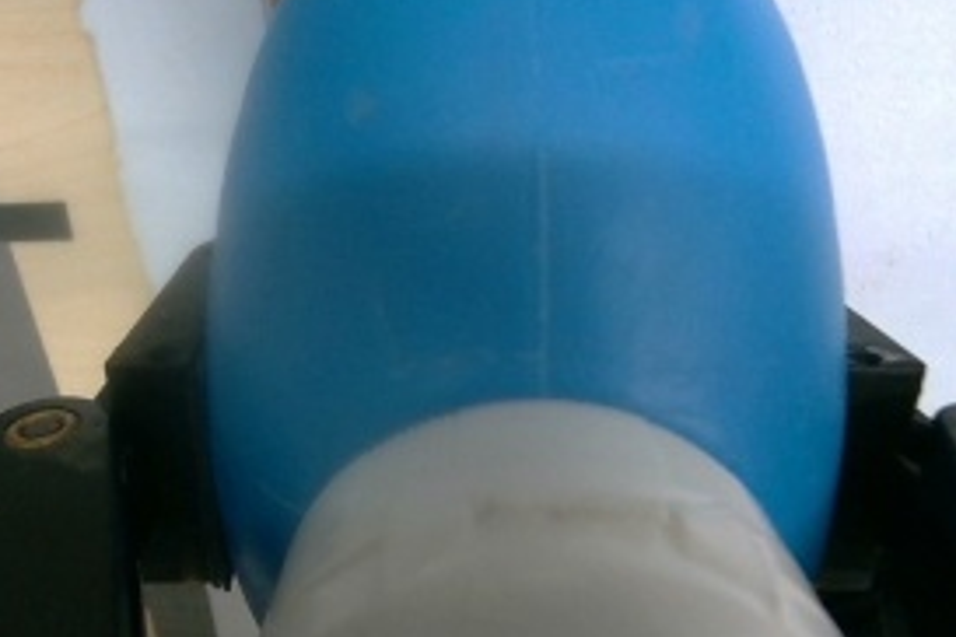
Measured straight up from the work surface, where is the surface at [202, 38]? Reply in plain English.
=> Its height is 0.0 centimetres.
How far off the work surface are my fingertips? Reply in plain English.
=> The tips are 25.2 centimetres up.
